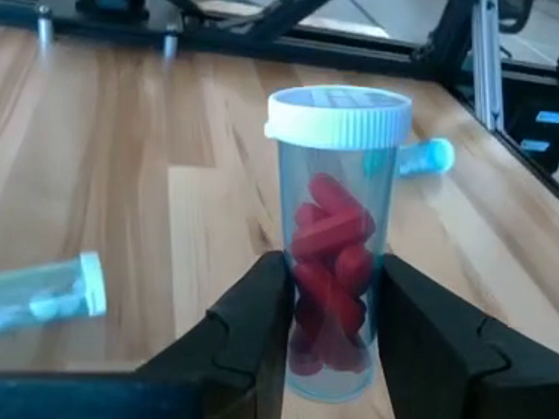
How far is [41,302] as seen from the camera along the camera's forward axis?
0.206 metres

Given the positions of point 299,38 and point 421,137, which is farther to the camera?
point 299,38

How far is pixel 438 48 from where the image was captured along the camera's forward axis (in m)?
0.538

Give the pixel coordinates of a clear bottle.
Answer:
(334, 244)

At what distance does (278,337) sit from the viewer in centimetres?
7.8

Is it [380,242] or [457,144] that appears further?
[457,144]

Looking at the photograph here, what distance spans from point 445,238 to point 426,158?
0.251ft

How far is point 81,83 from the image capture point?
0.379 metres

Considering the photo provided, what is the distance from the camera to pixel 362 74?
0.528m

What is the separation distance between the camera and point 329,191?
8.6 centimetres

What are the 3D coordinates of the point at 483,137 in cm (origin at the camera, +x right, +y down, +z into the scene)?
(19.9, -7.1, 46.7)

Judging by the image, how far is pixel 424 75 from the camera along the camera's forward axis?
21.62 inches

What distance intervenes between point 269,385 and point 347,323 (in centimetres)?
2.8

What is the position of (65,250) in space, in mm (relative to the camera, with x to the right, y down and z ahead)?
(-106, 20, 243)

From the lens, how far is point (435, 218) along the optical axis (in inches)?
13.18

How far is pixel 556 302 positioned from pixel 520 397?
0.921 ft

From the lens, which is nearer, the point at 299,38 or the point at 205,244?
the point at 205,244
